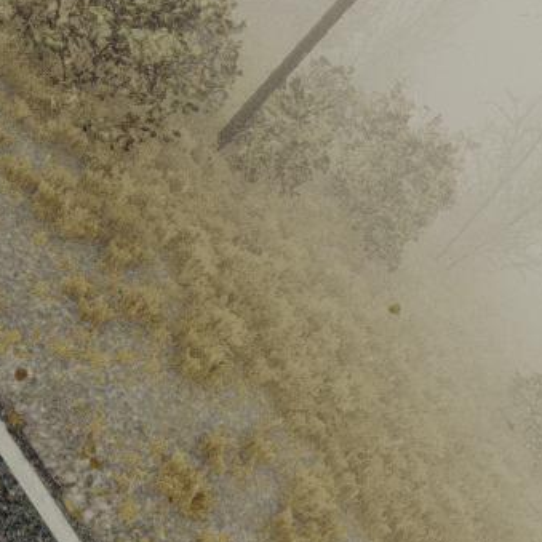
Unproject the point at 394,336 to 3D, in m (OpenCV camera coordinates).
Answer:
(2.65, 1.43, 11.32)

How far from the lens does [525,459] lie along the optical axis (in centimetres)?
1218

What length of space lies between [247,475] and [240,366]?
5.44 ft

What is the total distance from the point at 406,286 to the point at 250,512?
1035 cm

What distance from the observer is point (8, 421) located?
4.27 m

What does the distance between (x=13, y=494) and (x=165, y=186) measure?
5.82 meters

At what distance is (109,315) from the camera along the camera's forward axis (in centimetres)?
579

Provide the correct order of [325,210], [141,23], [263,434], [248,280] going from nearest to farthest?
1. [263,434]
2. [141,23]
3. [248,280]
4. [325,210]

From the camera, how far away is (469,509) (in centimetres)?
921

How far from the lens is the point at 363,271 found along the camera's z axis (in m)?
13.0

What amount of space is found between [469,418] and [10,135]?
34.5 ft

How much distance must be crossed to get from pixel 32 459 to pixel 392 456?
20.2ft

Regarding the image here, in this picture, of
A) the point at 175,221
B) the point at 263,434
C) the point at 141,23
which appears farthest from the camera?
the point at 175,221

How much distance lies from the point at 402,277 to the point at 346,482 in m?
8.40

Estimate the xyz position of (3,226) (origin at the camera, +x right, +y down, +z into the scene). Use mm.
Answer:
(-3068, -513, 5701)

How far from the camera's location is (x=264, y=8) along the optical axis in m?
26.7

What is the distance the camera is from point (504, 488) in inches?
411

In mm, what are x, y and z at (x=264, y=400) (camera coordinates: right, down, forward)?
(-108, 1824, 7215)

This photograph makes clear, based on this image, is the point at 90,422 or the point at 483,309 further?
the point at 483,309

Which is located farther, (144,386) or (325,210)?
(325,210)

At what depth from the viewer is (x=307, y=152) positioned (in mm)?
11006

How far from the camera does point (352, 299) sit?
36.8 ft

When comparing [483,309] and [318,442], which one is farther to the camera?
[483,309]
